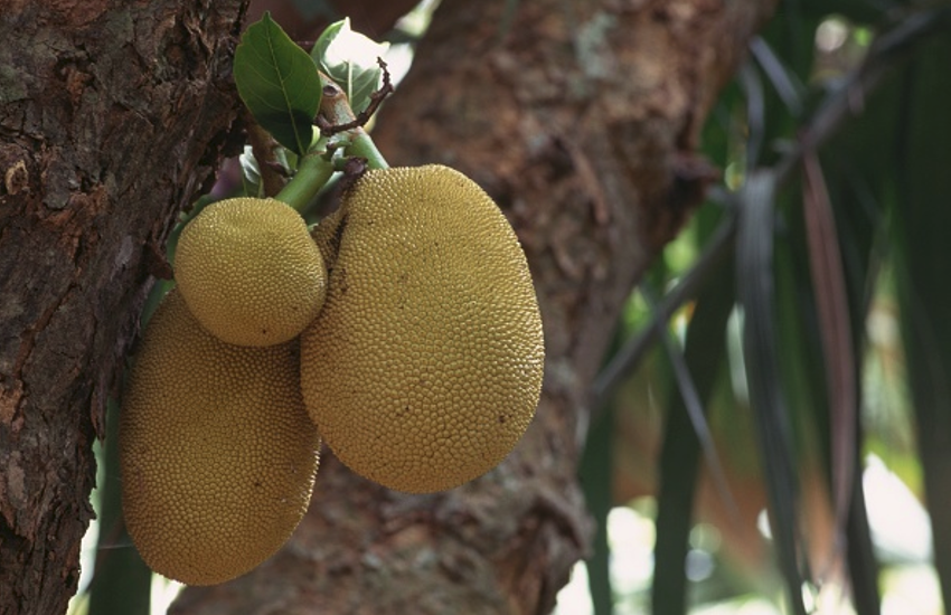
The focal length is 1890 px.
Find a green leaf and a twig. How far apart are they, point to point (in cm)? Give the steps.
Green leaf: at (278, 84), depth ≈ 201.1 cm
Twig: at (361, 114), depth ≈ 209.7 cm
Gap in the image plane ≈ 8.7 cm
Depth gap = 209.7 − 201.1 = 8.6 cm
Distance = √(gap in the image plane² + depth gap²) = √(8.7² + 8.6²) = 12.2 cm
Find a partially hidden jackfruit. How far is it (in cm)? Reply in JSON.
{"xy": [213, 450], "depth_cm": 197.6}
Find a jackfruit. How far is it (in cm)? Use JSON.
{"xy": [422, 331], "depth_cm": 193.9}
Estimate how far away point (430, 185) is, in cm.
208.5
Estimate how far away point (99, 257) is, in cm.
184.0
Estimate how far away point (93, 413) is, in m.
1.86
